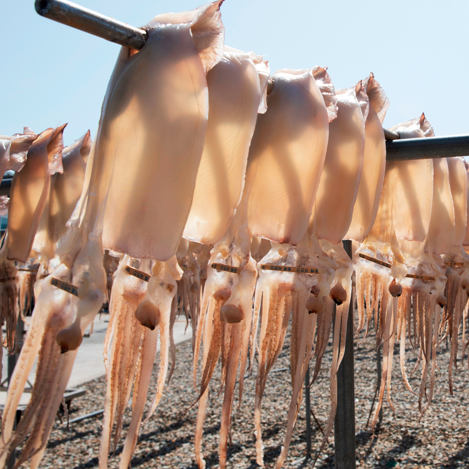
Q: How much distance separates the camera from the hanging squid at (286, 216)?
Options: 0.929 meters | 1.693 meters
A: 0.929 meters
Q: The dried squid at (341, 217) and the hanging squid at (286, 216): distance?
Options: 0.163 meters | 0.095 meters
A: 0.095 meters
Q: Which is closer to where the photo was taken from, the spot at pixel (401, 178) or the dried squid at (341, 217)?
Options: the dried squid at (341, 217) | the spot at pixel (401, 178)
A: the dried squid at (341, 217)
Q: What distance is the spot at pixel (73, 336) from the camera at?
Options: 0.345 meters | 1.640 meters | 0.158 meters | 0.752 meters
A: 0.752 meters
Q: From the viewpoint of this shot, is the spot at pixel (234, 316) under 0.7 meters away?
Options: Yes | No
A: No
